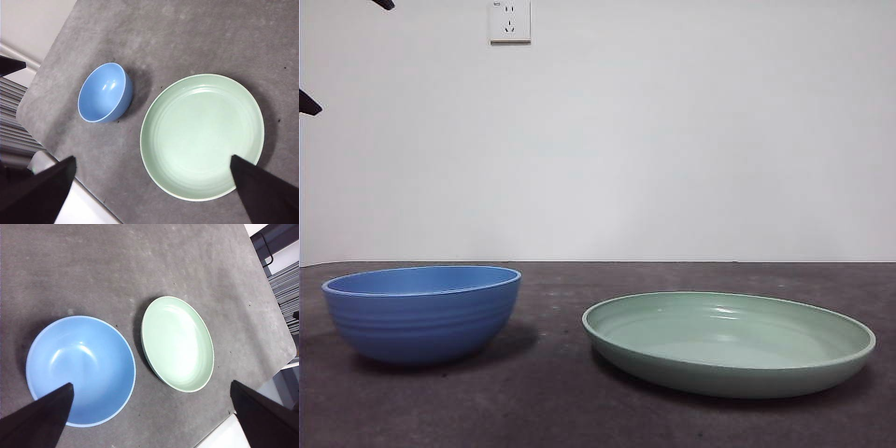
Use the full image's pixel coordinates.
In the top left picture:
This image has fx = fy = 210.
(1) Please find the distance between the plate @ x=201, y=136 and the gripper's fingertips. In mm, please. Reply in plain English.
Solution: The plate @ x=201, y=136 lies roughly 231 millimeters from the fingertips.
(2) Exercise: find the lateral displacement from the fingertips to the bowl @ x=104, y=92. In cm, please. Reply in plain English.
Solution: Lining my fingers up with the bowl @ x=104, y=92 takes a sideways move of 11.7 centimeters to the left.
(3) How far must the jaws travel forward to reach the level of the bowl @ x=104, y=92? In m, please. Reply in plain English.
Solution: The approach depth from the fingertips to the bowl @ x=104, y=92 is about 0.380 meters.
